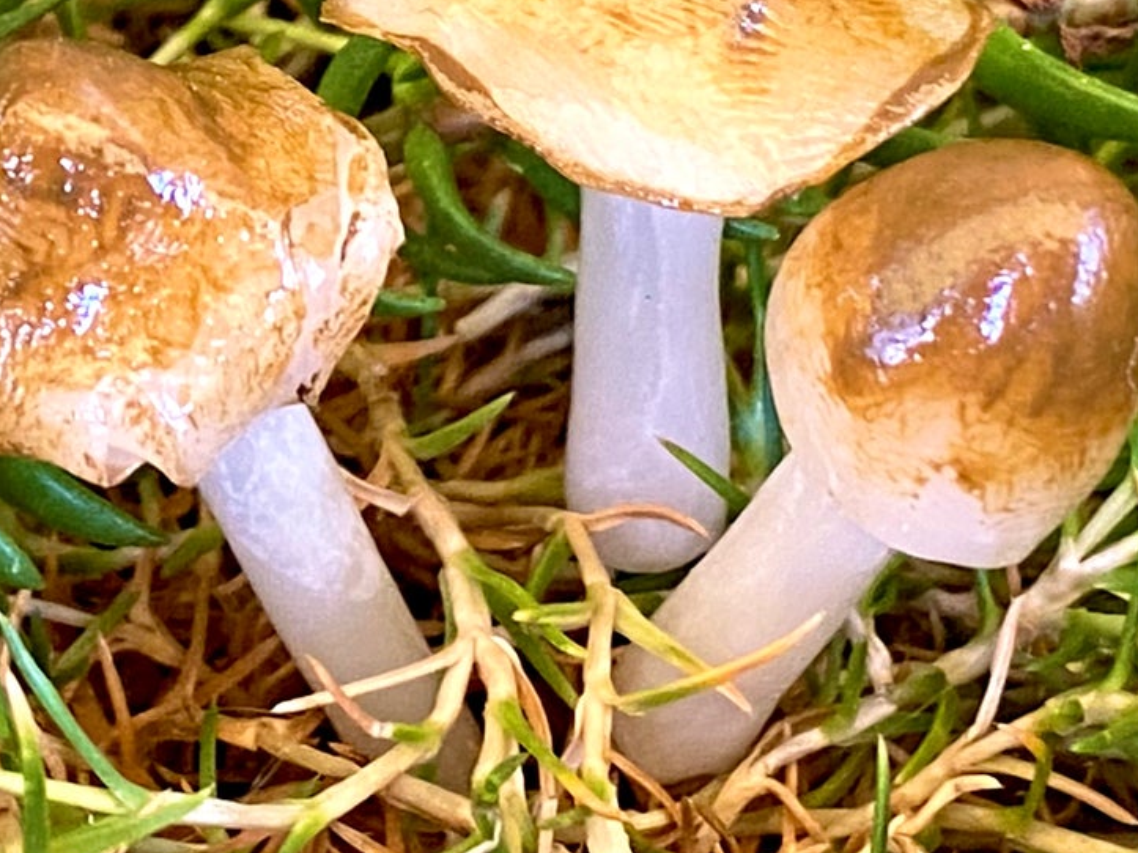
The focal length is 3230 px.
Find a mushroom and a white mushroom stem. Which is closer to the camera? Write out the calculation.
Mushroom: at (668, 96), depth: about 14.2 cm
White mushroom stem: at (647, 376), depth: about 16.2 cm
Compare the depths: 14.2 < 16.2
Answer: mushroom
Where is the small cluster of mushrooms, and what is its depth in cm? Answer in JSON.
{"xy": [669, 137], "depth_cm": 14.1}
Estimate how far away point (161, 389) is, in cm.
13.9
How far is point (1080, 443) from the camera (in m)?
0.143
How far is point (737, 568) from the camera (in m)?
0.158
